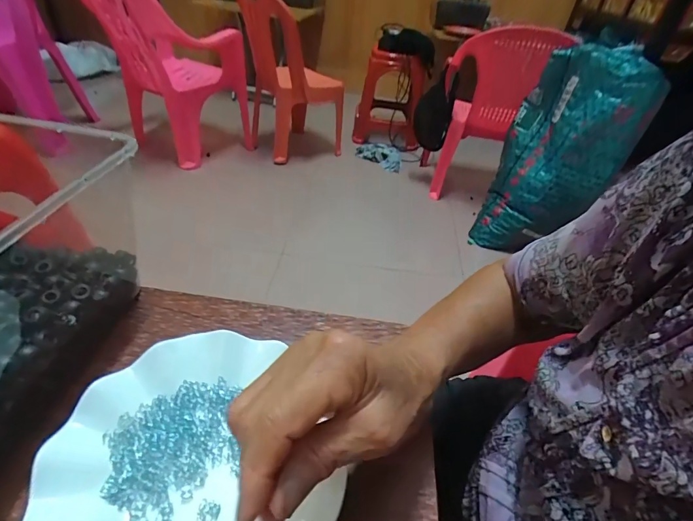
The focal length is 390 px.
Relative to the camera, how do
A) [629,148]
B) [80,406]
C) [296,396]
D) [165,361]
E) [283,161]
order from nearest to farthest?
[296,396]
[80,406]
[165,361]
[629,148]
[283,161]

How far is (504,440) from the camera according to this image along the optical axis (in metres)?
0.323

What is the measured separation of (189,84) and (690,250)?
205.0 cm

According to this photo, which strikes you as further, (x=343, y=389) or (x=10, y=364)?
(x=10, y=364)

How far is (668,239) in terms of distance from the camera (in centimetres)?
19.9

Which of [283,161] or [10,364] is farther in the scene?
[283,161]

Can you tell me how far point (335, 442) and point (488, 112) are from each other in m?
1.479

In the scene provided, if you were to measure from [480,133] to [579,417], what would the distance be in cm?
143.3

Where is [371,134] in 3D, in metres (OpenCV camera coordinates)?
(0.121, -0.624, 1.922)

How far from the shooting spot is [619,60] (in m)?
1.041

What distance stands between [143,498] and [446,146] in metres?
1.549

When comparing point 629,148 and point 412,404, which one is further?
point 629,148

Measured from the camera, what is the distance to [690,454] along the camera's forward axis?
0.171 metres

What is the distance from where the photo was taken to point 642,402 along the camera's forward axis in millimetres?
197

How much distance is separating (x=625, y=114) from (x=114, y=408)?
52.76 inches

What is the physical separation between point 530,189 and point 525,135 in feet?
0.572

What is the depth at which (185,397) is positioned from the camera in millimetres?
289

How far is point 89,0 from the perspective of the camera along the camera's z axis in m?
1.453

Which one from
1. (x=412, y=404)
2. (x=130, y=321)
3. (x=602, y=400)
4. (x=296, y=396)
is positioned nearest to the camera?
(x=296, y=396)

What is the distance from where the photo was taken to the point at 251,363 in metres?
0.310

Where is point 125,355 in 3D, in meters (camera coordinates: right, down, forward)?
(-0.184, 0.079, 0.322)

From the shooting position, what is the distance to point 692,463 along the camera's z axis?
0.560ft

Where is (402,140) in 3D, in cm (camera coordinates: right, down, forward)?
(29.8, -63.9, 206.6)
